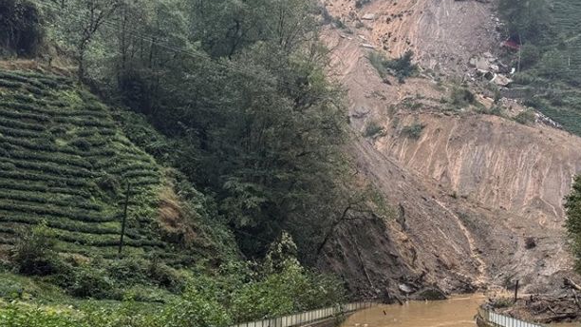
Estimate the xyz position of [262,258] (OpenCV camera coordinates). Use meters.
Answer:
(-1.97, 7.09, 48.64)

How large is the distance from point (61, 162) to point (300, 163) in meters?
16.6

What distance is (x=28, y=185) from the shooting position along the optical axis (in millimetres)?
40992

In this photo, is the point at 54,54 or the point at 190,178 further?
the point at 54,54

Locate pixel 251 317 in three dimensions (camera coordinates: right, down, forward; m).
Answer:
(-1.68, 6.85, 28.71)

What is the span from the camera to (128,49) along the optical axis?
56.3 meters

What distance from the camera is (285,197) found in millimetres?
49207

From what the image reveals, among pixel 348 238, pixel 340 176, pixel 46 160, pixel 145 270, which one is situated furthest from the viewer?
pixel 348 238

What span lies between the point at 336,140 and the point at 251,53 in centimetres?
950

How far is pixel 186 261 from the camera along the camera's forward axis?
4052 centimetres

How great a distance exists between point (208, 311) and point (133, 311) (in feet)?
8.53

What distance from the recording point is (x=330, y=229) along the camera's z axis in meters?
54.0

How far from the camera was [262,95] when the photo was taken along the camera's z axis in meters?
48.9

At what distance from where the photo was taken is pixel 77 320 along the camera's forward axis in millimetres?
17932

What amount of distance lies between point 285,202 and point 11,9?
2801 centimetres

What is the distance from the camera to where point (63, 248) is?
36.1m

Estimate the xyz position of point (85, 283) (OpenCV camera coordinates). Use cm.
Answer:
(-965, 586, 3261)

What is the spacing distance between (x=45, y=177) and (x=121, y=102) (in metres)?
14.7

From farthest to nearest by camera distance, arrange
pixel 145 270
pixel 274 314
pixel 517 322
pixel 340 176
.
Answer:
pixel 340 176, pixel 145 270, pixel 274 314, pixel 517 322

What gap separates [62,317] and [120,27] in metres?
42.4

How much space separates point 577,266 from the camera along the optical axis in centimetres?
3344

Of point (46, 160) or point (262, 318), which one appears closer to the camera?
point (262, 318)

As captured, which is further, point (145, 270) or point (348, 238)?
point (348, 238)
